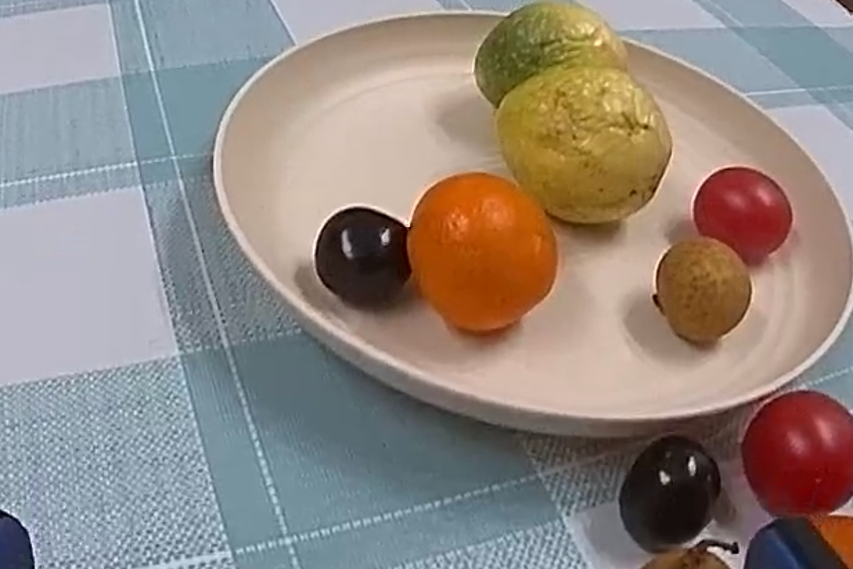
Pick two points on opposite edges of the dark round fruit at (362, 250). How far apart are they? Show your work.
Physical span ≈ 2.6 cm
Opposite edges: (362, 208), (362, 306)
Span in pixels = 306 - 208 = 98 px
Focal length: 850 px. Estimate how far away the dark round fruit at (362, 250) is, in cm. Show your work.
Depth = focal length * physical span / span in pixels = 850 * 2.6 / 98 = 22.6 cm
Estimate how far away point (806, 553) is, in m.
0.10
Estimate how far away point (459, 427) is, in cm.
20.8
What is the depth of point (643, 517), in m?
0.18
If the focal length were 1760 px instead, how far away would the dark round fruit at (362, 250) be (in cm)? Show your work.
Depth = focal length * physical span / span in pixels = 1760 * 2.6 / 98 = 46.7 cm
